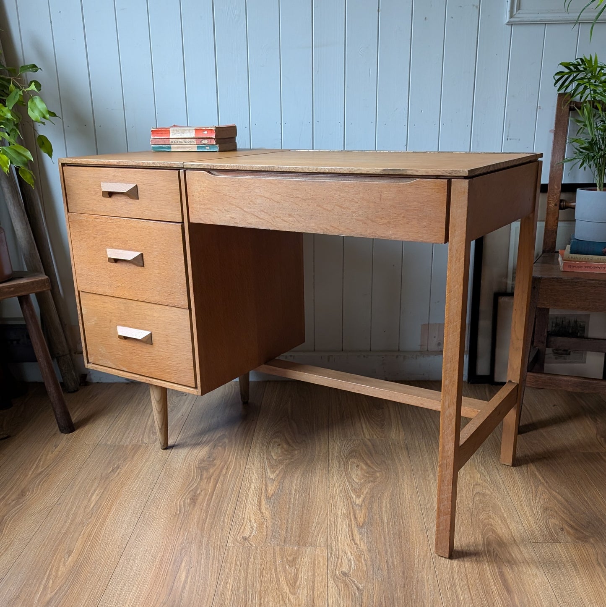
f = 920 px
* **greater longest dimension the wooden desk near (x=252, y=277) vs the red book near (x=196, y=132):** the wooden desk
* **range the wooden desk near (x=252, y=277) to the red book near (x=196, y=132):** 0.35m
